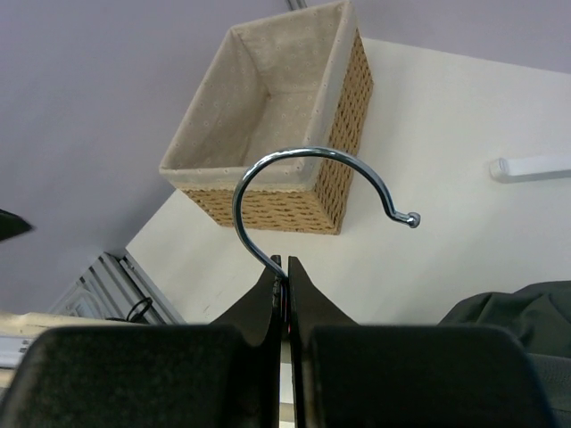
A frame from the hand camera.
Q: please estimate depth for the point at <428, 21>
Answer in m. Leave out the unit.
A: 0.641
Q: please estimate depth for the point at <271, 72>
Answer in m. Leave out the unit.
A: 0.740
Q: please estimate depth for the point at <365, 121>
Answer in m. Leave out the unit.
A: 0.667
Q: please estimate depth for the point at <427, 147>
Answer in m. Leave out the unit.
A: 0.586
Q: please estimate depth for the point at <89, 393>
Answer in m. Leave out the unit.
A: 0.030
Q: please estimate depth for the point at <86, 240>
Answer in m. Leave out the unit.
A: 0.736
